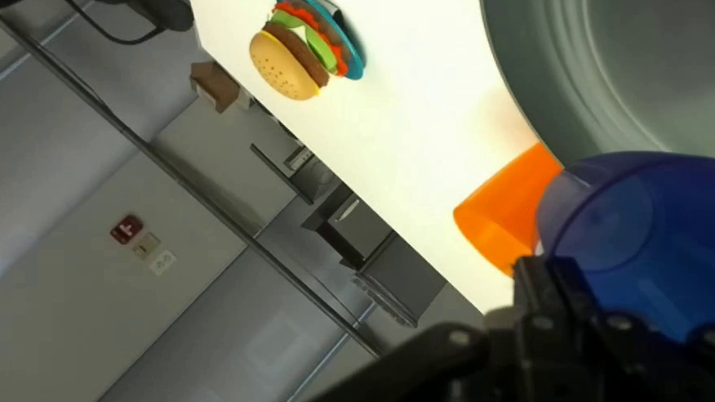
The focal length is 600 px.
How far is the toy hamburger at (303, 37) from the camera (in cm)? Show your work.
Real size ≈ 7.7 cm
Edge pixels: (254, 62), (341, 20)
Size in pixels = √((341 - 254)² + (62 - 20)²) = 97 px
Distance = focal length · real size / size in pixels = 600 · 7.7 / 97 = 47.6 cm
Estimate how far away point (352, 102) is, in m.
0.609
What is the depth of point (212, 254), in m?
3.070
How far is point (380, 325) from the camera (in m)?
3.267
